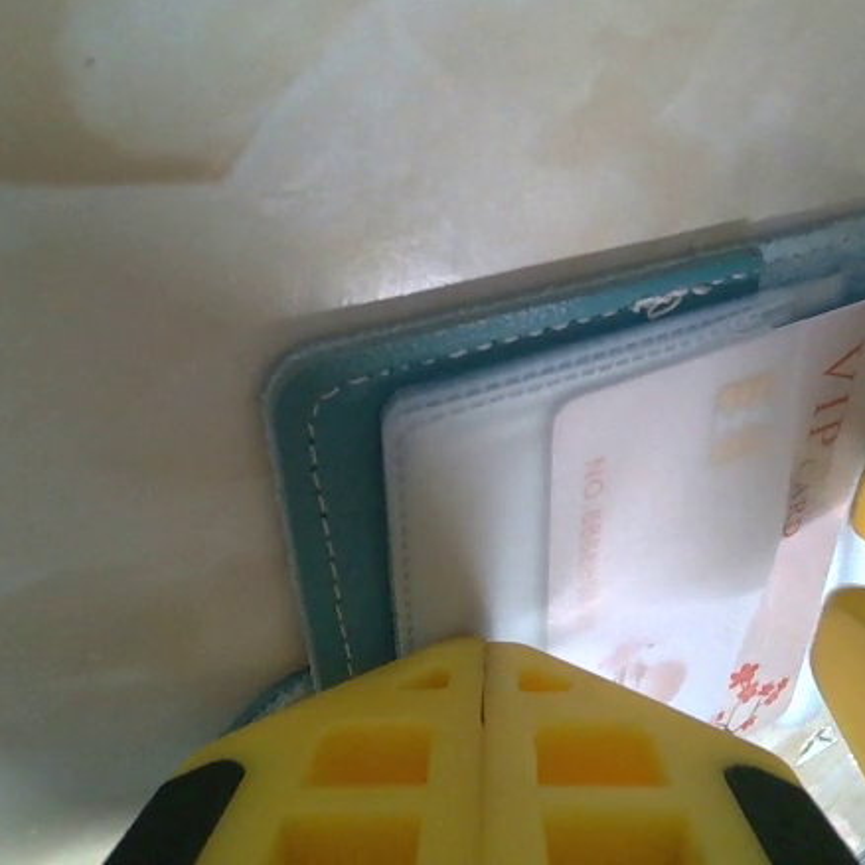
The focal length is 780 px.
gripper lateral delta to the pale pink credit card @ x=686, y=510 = 2.6 cm to the right
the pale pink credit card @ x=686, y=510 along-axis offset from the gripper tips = 1.3 cm
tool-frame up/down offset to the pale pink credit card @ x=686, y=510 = 1.6 cm up
